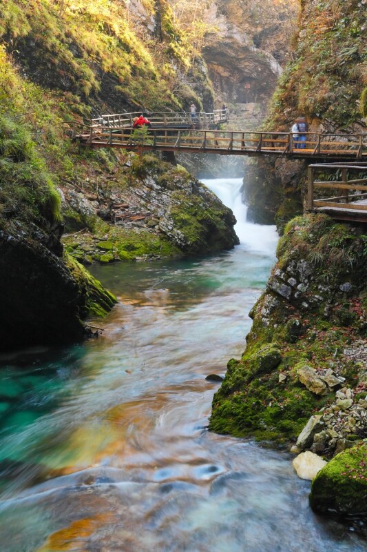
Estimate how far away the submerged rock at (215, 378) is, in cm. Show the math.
Opposite edges: (205, 377), (223, 379)
Real span ≈ 34.0 cm
Span in the image = √((223 − 205)² + (379 − 377)²) = 18 px
Focal length ≈ 430 px
Distance = focal length × real span / span in the image = 430 × 34.0 / 18 = 812.2 cm
